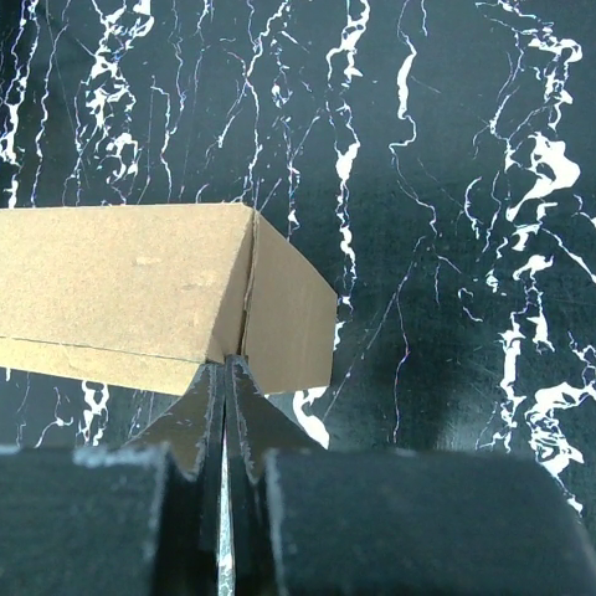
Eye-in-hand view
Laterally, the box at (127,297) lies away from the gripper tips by 31 mm left.
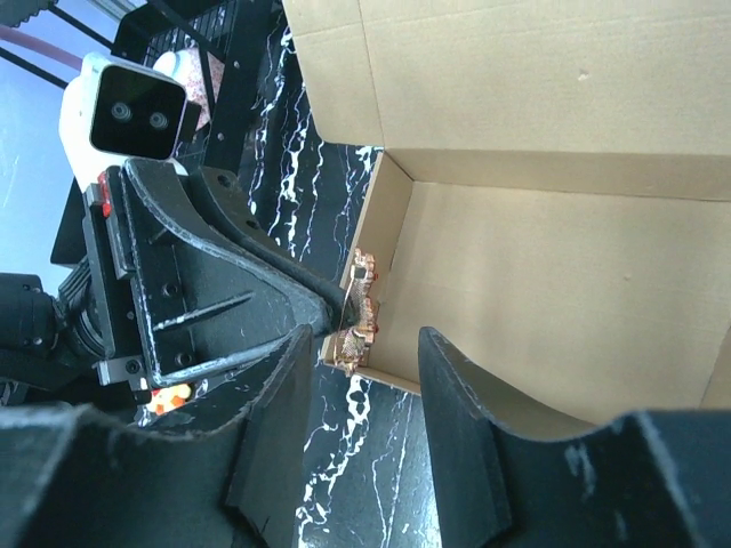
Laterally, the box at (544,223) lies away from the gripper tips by 140 mm right.
